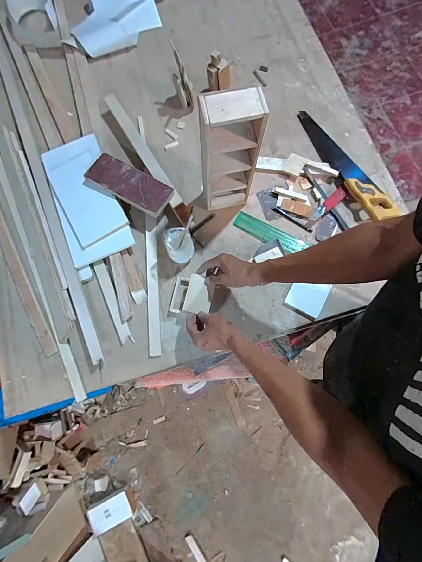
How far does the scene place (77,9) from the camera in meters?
0.95

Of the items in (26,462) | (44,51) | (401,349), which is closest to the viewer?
(401,349)

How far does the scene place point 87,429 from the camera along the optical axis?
48.65 inches

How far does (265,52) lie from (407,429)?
3.426 feet

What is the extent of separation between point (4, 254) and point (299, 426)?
31.57 inches

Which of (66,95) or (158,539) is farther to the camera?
(158,539)

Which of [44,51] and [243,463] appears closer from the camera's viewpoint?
[44,51]

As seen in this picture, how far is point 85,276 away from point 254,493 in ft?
4.08

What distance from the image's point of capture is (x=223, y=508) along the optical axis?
116.4cm

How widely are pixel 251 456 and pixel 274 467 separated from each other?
0.12 metres

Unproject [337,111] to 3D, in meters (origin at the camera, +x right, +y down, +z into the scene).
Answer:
(0.384, -0.515, 0.767)

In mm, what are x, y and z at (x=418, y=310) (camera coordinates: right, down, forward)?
(228, 33, 278)

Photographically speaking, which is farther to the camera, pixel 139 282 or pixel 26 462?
pixel 26 462

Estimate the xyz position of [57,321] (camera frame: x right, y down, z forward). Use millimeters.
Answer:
(-385, 103, 631)

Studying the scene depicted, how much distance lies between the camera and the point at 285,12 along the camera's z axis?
0.86 meters

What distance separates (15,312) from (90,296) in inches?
7.84

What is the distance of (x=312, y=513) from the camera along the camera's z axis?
1.16 m

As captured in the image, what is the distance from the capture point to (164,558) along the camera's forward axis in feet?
3.71

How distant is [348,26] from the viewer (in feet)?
5.16

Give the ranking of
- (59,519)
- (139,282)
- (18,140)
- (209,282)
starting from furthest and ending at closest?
(59,519)
(18,140)
(139,282)
(209,282)

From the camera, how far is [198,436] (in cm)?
123.8

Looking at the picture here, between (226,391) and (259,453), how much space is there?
31.6 centimetres

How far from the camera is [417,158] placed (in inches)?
54.23
